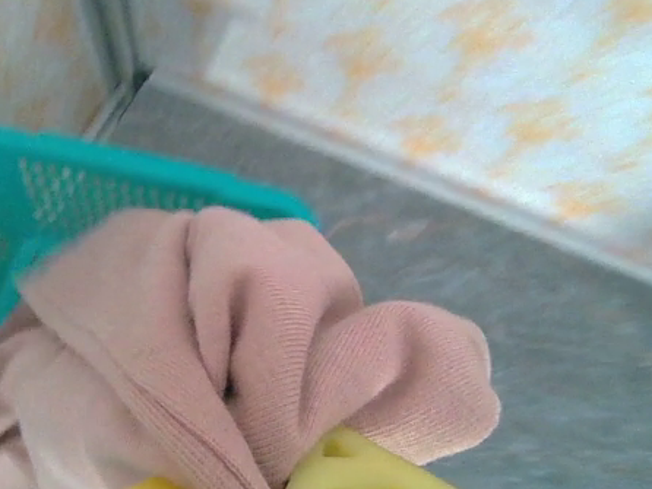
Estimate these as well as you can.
Q: How far are the spot at <614, 219> and the spot at <512, 172> from each other? I need it in m. Answer in a sentence.
A: The Euclidean distance from the spot at <614, 219> to the spot at <512, 172> measures 0.09 m.
Q: i need the depth for the spot at <651, 248>
I need it in m. Answer in a sentence.
A: From the look of it, the spot at <651, 248> is 0.52 m from the camera.
Q: If you measured straight from the spot at <651, 248> to the spot at <281, 104> with a ruler, what would you get? I need it in m. Answer in a sentence.
A: The real-world distance between the spot at <651, 248> and the spot at <281, 104> is approximately 0.35 m.
Q: Depth reading at the spot at <211, 91>? I need it in m. Answer in a sentence.
A: The distance between the lens and the spot at <211, 91> is 0.54 m.
